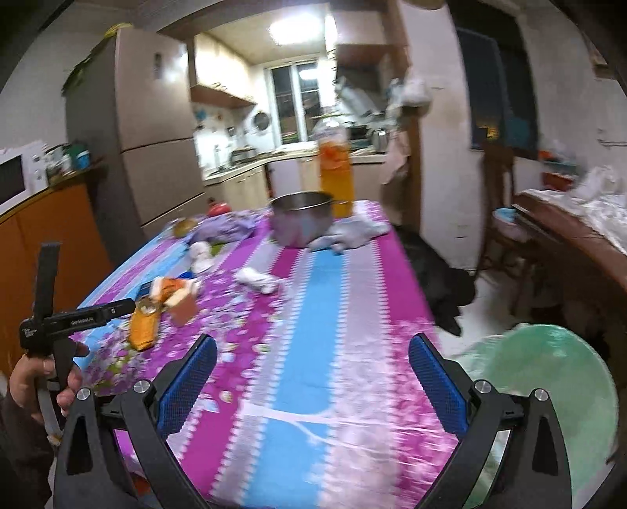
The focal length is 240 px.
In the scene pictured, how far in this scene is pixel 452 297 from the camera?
1221 millimetres

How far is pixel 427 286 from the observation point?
1.201 meters

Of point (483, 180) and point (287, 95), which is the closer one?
point (483, 180)

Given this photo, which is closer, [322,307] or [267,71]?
[322,307]

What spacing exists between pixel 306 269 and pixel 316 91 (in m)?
3.470

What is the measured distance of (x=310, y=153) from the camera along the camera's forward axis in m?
2.800

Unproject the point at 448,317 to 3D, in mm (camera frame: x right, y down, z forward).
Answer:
(737, 277, 1145)

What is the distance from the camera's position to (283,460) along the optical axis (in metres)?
0.153

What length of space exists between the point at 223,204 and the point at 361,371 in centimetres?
62.4

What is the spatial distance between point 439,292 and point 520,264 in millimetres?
881

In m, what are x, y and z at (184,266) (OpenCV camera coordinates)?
(-0.287, -0.002, 0.486)

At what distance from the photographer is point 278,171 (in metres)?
2.898

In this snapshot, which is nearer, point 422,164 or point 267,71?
point 422,164

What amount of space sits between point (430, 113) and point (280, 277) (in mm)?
1332

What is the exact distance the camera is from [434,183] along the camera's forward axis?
4.168 ft

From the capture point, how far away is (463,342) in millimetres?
1016

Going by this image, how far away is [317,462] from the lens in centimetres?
15.0

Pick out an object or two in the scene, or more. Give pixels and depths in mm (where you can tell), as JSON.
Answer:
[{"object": "crumpled white tissue", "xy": [259, 280], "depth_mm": 366}, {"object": "green-lined trash bin", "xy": [576, 391]}, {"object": "grey cloth", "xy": [353, 233], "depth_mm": 451}, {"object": "table", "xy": [314, 313], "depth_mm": 316}, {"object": "steel pot", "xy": [302, 221], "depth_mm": 461}]
